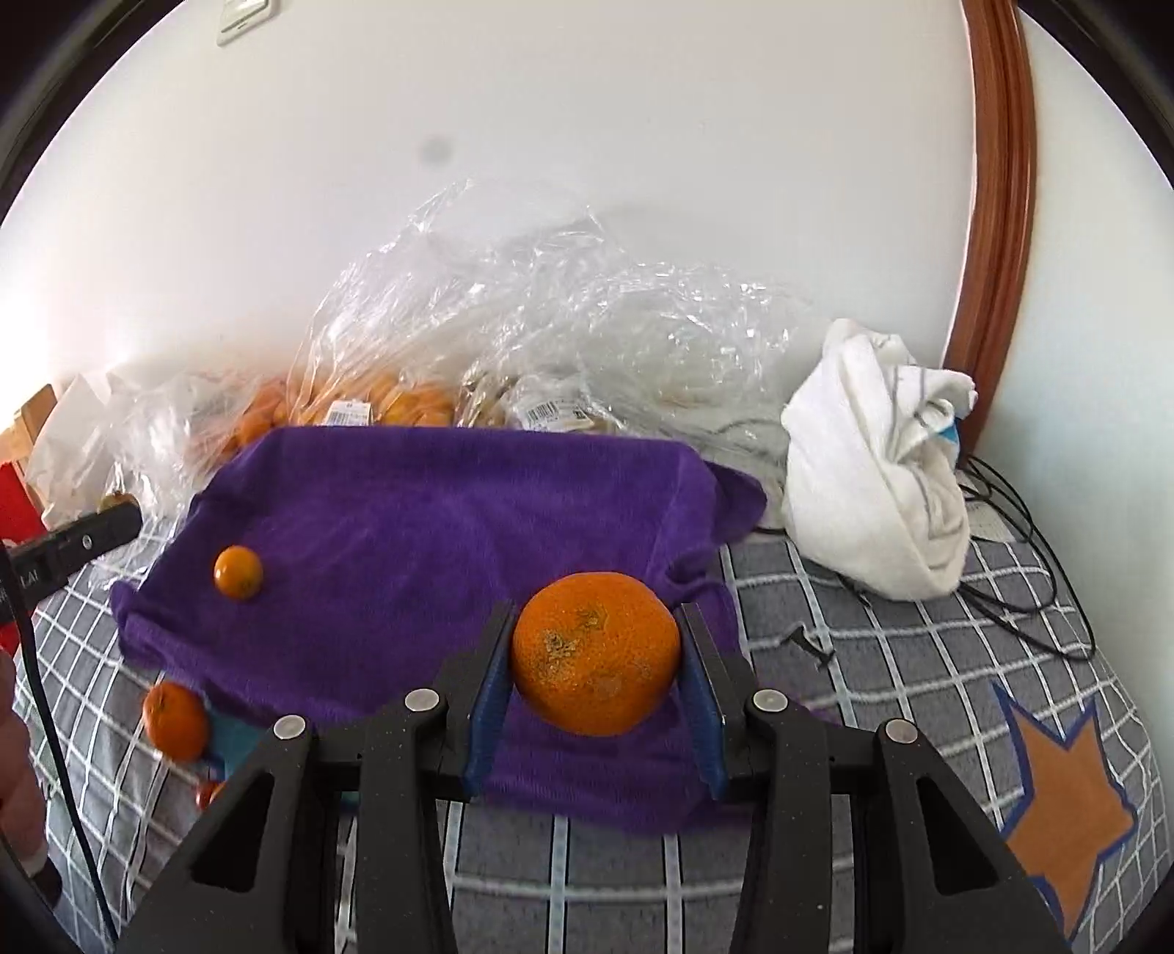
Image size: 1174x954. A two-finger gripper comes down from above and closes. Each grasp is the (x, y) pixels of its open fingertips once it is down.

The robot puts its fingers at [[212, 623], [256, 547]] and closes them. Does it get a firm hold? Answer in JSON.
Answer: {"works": true}

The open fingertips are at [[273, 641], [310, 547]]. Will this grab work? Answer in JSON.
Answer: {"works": false, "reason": "misses"}

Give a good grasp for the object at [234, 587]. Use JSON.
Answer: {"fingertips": [[215, 610], [276, 557]]}

